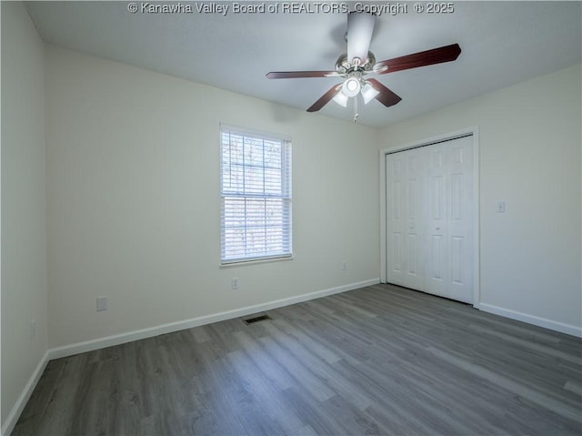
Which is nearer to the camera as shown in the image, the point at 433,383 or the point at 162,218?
the point at 433,383

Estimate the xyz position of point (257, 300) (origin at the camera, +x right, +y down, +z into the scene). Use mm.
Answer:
(-400, 998, 3072)

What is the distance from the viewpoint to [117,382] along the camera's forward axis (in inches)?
70.1

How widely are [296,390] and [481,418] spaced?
1.08 metres

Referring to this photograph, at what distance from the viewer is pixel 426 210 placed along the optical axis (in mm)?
3680

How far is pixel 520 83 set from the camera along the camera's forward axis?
275 cm

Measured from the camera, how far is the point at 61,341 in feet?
6.88

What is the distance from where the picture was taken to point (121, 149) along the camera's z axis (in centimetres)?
233

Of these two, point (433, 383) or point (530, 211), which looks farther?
point (530, 211)

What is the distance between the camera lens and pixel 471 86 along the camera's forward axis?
2.82m

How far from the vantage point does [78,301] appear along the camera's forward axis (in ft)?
7.09

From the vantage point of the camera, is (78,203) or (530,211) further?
(530,211)

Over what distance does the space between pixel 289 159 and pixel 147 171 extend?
64.5 inches

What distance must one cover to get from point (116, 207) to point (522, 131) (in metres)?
4.19

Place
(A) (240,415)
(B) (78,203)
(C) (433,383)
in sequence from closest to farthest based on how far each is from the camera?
1. (A) (240,415)
2. (C) (433,383)
3. (B) (78,203)

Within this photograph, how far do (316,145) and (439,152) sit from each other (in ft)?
5.61

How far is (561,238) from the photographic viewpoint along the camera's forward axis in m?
2.51

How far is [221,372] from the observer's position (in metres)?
1.90

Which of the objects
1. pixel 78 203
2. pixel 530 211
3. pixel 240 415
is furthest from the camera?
pixel 530 211

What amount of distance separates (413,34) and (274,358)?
278cm

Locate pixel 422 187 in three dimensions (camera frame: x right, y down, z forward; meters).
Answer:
(1.92, -0.45, 3.72)

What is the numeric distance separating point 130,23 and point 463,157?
3735 millimetres

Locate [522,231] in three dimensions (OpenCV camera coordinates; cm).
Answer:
(250, 15, 276)
